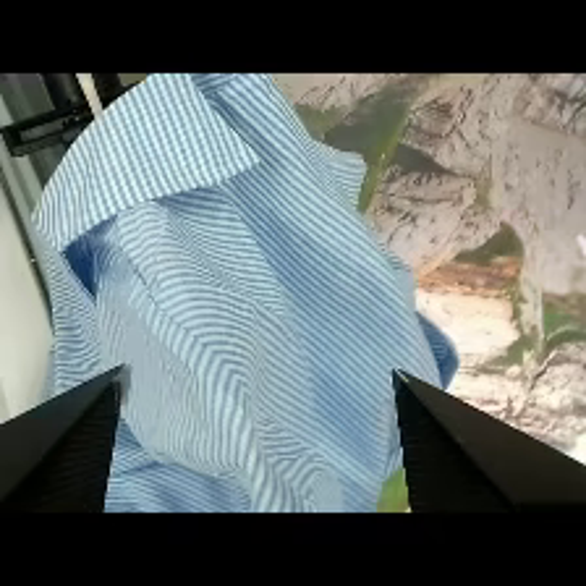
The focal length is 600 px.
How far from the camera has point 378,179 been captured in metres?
0.614

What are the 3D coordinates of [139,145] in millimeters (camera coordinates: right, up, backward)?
(-60, 94, -314)

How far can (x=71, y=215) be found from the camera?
31.9 centimetres

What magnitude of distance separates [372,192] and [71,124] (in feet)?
0.997

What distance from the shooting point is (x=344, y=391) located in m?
0.366

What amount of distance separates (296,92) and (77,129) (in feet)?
1.090

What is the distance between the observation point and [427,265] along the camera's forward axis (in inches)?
21.90

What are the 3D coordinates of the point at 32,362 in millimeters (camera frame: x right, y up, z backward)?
(-216, -36, -585)

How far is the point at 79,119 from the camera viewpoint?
434mm

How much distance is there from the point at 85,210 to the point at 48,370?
0.985 feet

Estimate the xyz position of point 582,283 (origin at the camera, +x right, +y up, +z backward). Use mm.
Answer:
(281, 35, -515)

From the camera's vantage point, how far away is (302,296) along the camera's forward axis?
370 mm

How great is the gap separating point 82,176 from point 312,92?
1.466 feet

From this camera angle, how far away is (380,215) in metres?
0.592

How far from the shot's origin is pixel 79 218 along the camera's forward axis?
0.318 meters

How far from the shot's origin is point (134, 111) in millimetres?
314
